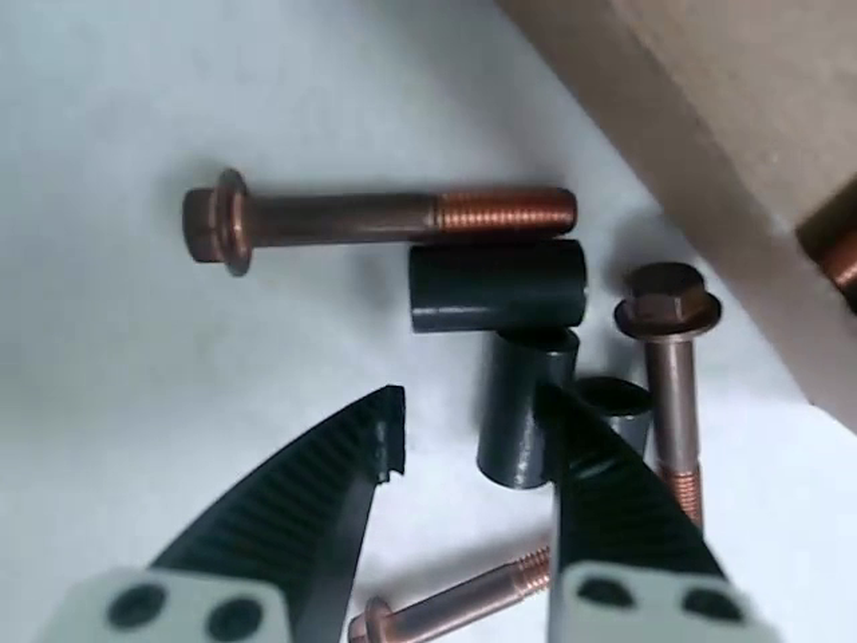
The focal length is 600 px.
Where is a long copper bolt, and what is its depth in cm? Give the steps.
Position in the image: (374, 221)
Edges: (183, 220), (545, 239)
Apparent span = sqrt((545 - 183)**2 + (239 - 220)**2) = 362 px
Physical span ~ 6.6 cm
Distance = focal length * physical span / apparent span = 600 * 6.6 / 362 = 10.9 cm
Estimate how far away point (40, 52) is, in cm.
10.7
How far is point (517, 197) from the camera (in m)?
0.111
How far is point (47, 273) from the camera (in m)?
0.124
